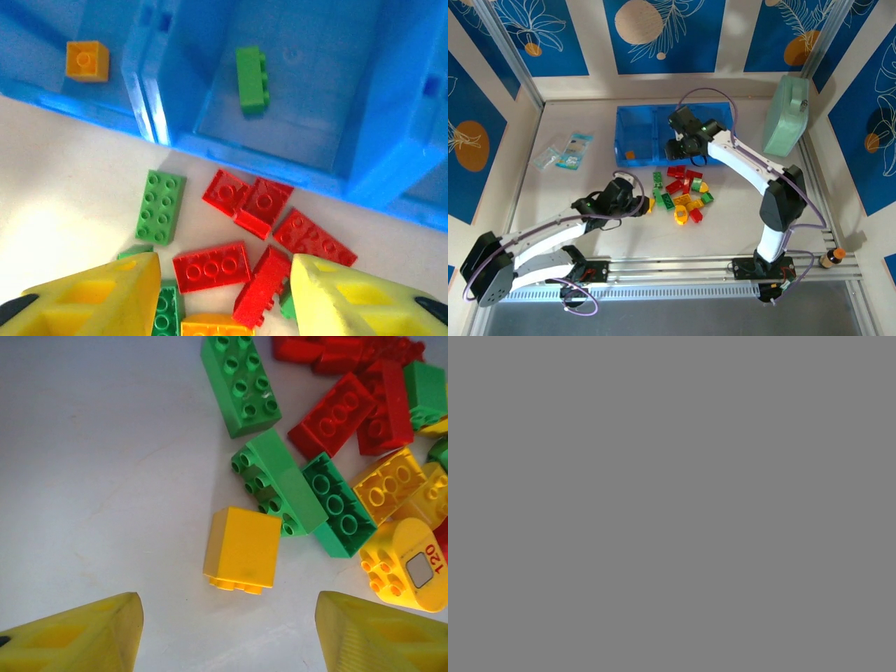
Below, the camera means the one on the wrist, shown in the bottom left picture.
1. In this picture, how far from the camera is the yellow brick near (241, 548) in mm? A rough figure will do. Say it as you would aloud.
One hundred forty-three millimetres
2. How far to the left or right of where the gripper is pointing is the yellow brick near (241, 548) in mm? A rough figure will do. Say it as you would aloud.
Right seven millimetres
